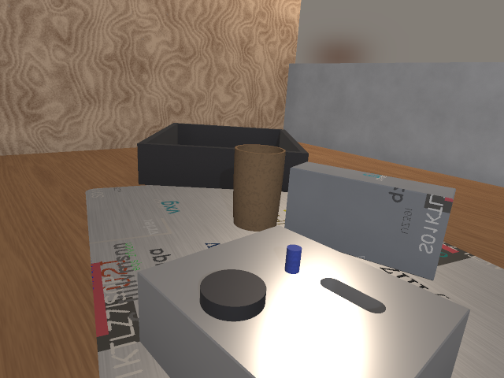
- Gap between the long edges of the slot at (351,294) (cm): 1.0
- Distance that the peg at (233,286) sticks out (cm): 0.6
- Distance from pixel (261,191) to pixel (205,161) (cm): 13.6
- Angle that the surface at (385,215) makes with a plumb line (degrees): 0
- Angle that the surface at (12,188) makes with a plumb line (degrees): 90
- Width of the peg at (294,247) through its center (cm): 0.7
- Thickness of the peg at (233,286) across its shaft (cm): 2.6
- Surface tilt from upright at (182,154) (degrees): 0
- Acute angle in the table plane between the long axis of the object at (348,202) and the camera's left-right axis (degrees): 33
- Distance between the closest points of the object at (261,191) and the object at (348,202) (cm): 1.2
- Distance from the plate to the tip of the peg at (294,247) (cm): 1.2
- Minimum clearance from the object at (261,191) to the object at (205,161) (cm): 8.0
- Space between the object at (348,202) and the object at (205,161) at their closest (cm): 10.0
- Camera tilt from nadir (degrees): 73
